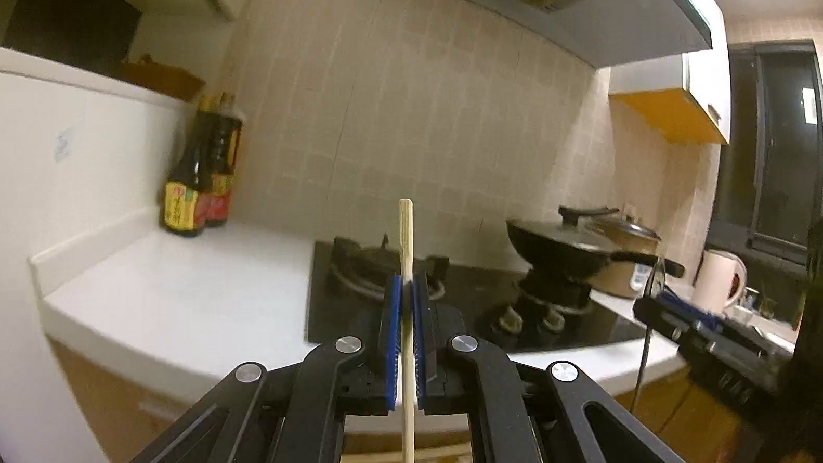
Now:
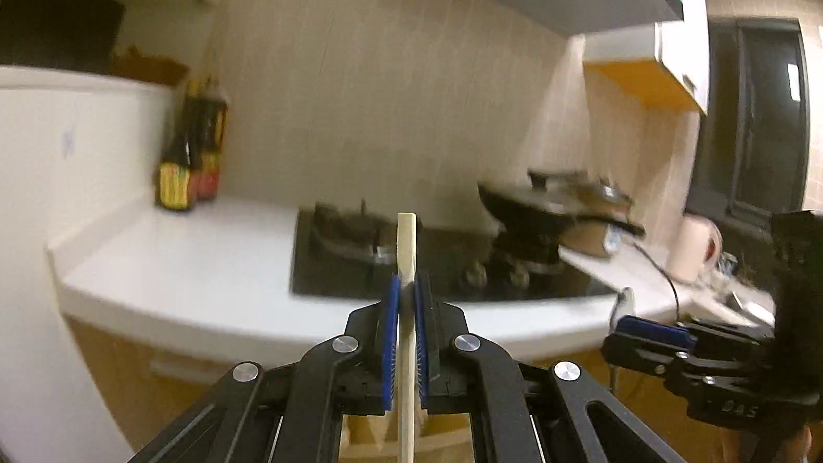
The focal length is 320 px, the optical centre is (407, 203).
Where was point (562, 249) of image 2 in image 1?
[592, 290]
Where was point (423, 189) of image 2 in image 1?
[448, 224]
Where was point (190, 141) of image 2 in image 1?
[200, 158]
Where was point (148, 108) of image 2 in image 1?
[158, 120]
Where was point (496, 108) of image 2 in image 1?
[524, 141]
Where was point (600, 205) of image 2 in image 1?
[627, 241]
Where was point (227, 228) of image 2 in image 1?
[237, 257]
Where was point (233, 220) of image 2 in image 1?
[243, 249]
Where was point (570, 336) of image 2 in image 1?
[606, 384]
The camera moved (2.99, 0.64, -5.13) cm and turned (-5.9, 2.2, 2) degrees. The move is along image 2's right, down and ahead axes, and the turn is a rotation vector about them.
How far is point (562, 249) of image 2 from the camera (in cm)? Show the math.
Match in image 1: (592, 290)
Lens distortion: too large to triangulate
Depth ≈ 98.2 cm
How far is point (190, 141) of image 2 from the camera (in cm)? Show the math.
Match in image 1: (200, 158)
Lens distortion: too large to triangulate
Depth ≈ 54.7 cm
